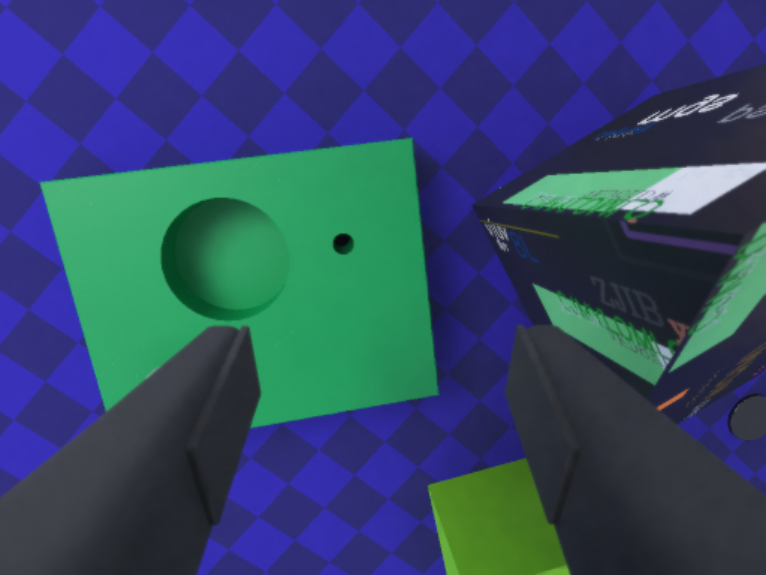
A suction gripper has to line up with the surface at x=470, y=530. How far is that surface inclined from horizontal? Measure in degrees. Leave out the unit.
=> 90
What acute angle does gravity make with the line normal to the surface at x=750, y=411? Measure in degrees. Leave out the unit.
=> 0
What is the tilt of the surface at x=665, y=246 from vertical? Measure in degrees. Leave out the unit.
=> 0
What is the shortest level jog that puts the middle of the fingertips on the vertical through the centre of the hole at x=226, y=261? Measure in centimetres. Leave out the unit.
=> 4
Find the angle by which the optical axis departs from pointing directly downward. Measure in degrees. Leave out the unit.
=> 14
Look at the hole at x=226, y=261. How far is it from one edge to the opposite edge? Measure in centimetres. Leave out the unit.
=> 4
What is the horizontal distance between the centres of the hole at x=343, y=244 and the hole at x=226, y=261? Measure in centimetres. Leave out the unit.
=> 4
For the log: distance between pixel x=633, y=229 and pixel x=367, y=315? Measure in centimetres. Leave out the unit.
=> 9
